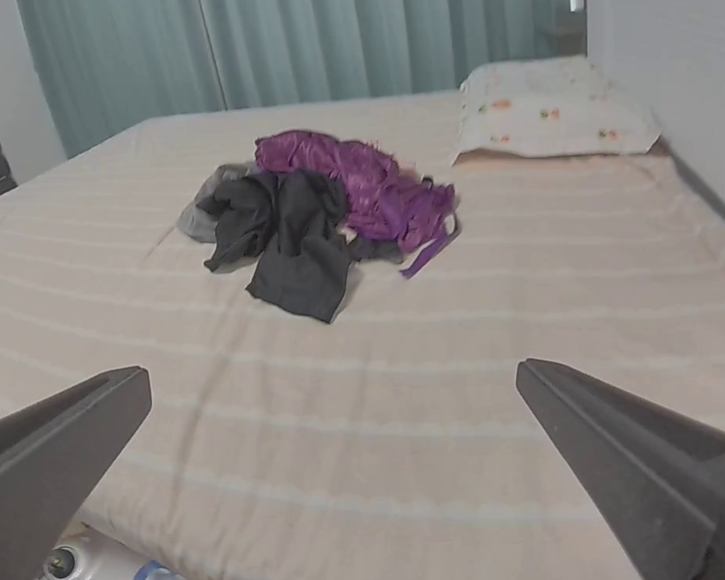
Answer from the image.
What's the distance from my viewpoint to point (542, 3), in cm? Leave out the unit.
130.8

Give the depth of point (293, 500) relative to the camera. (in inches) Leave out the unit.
13.8

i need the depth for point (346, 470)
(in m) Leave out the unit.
0.367

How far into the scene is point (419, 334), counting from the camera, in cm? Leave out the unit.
48.5

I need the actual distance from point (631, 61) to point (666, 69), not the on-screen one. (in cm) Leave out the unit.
19.7

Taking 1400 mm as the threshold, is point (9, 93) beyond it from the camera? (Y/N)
Y

